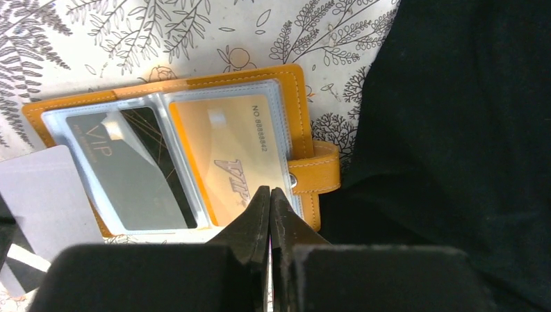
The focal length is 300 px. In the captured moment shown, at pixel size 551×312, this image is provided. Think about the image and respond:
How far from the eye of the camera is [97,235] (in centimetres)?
19.1

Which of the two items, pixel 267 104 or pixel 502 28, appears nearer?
pixel 502 28

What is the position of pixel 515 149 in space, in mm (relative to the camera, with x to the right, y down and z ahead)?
(92, -2, 115)

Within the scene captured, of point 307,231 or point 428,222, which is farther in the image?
point 428,222

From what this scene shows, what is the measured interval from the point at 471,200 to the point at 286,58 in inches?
4.04

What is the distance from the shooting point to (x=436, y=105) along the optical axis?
0.130 m

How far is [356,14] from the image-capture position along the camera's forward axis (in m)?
0.133

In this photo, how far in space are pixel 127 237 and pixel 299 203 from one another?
0.137m

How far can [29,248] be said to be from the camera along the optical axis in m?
0.172

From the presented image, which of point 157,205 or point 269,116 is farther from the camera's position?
point 157,205

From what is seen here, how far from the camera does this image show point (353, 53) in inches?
5.56

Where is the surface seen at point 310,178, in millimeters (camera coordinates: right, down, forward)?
(18, 12, 157)

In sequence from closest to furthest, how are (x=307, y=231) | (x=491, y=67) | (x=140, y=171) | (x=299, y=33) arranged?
(x=307, y=231) < (x=491, y=67) < (x=299, y=33) < (x=140, y=171)

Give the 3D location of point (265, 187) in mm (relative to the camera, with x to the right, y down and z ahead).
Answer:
(-5, 15, 142)

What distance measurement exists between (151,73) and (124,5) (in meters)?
0.033

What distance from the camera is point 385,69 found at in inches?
5.48

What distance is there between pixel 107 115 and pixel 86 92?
0.071 ft

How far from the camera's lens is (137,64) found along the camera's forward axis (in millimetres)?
154

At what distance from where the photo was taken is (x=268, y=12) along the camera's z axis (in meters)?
0.136

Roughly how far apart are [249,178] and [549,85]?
13.1 centimetres

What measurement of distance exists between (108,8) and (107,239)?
6.31 inches

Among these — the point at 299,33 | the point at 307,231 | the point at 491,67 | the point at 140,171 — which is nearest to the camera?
the point at 307,231

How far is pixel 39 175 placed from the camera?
15.9cm
